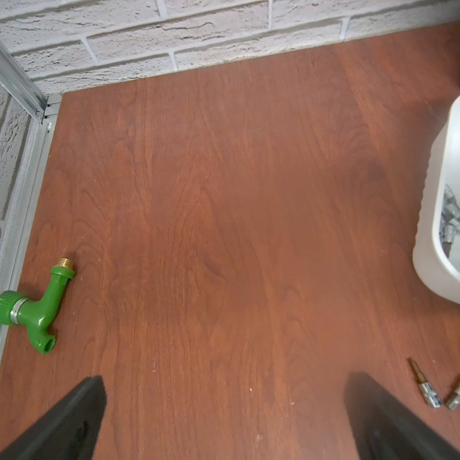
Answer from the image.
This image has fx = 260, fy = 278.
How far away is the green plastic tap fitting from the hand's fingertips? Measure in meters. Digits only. 0.337
